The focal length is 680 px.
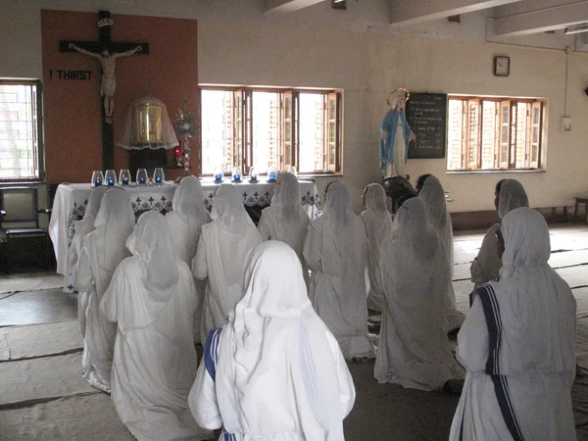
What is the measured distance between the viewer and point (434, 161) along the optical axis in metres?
11.9

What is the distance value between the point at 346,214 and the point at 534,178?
865 centimetres

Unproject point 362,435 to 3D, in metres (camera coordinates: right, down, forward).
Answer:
(0.39, 1.25, 3.97)

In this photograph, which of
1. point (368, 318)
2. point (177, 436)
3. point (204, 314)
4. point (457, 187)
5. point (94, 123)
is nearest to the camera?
point (177, 436)

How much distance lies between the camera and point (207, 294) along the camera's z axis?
17.5 ft

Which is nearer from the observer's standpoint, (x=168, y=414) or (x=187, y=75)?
(x=168, y=414)

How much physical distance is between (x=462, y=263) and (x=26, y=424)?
6300mm

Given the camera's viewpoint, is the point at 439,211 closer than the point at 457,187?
Yes

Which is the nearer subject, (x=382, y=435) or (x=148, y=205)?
(x=382, y=435)

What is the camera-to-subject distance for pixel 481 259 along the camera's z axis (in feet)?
16.8

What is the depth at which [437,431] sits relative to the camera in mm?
4023

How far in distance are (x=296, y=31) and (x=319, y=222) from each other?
5.76 meters

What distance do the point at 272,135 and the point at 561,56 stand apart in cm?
620

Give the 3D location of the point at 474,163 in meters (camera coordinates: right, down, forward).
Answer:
(3.31, -1.05, 12.52)

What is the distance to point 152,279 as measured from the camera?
3.80m

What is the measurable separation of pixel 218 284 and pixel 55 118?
16.4ft

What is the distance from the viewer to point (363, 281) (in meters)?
5.54

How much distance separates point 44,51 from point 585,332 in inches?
280

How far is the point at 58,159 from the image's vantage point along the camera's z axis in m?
9.01

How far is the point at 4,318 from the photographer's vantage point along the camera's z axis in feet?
21.1

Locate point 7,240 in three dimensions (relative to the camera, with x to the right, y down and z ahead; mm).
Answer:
(-3448, 242, 8234)

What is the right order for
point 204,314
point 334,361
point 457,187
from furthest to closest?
point 457,187
point 204,314
point 334,361

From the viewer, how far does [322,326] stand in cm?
226
